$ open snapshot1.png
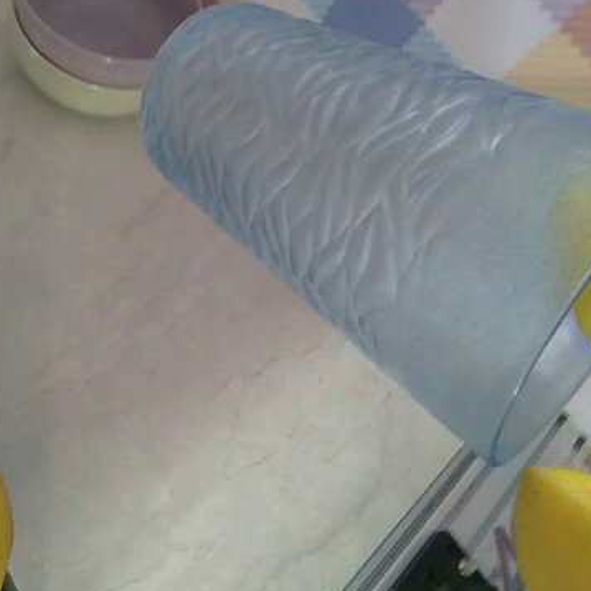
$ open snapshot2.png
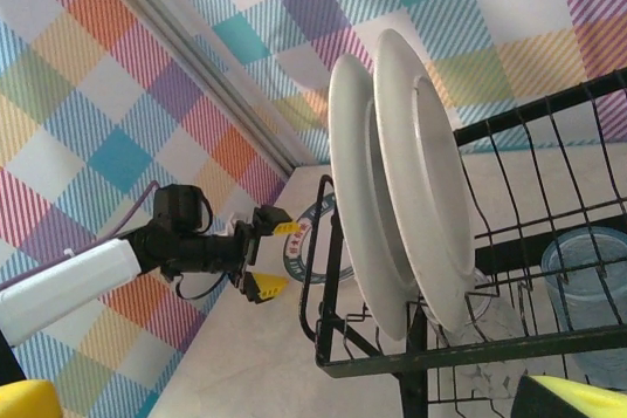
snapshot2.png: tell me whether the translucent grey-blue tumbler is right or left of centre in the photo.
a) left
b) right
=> b) right
